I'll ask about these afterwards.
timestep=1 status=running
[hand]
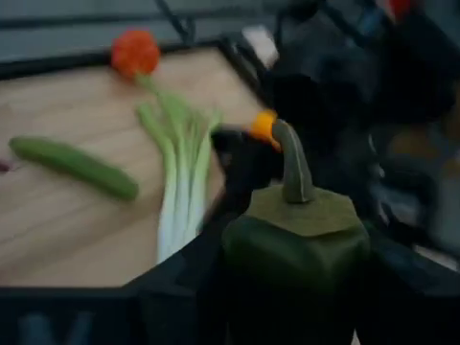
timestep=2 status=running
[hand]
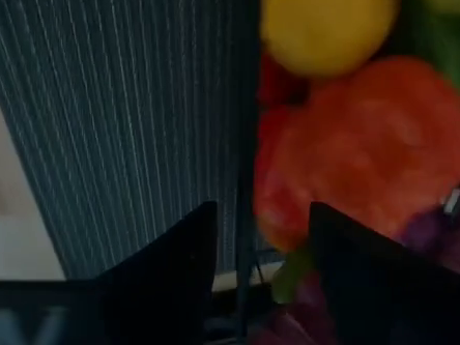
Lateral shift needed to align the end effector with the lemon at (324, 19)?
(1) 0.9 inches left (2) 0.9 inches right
2
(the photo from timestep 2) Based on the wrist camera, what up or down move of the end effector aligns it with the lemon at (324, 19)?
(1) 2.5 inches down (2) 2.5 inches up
2
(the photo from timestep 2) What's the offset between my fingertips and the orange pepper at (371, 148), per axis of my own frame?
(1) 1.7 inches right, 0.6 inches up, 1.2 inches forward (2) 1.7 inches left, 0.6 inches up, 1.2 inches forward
1
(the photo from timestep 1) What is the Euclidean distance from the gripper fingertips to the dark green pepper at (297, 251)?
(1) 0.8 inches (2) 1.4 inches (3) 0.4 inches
2
